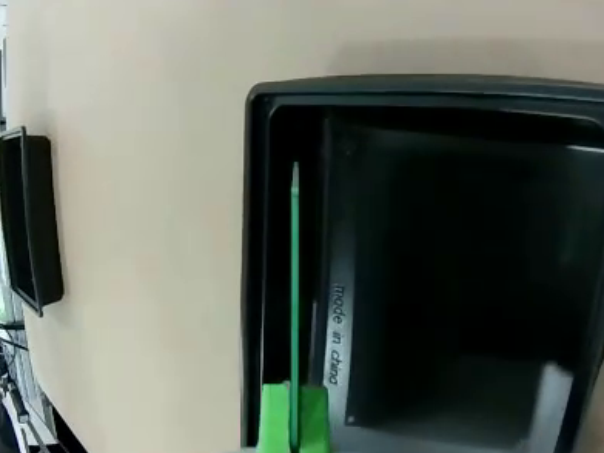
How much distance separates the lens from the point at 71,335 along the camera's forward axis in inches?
20.60

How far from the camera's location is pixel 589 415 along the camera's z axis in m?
0.142

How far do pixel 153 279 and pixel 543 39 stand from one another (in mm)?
281

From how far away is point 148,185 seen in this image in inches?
13.39

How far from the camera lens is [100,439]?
0.507 metres

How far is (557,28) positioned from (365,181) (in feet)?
0.290

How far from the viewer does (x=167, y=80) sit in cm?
30.7

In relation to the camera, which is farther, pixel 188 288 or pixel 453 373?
pixel 188 288

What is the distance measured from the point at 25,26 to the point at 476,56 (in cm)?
56.5

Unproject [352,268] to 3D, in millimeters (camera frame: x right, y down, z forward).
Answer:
(19, 16, 209)

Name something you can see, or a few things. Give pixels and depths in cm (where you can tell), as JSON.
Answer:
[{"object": "board", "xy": [295, 270]}, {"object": "tray", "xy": [441, 100], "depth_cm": 14.2}]

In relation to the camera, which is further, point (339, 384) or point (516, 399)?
point (339, 384)

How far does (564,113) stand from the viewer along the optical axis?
0.117 m

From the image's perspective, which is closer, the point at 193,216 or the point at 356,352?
the point at 356,352

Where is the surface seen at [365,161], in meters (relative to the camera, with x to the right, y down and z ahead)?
(0.023, -0.024, 0.199)

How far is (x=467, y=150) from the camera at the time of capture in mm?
166

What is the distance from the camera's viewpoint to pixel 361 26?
0.194 m

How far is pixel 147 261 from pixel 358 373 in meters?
0.193
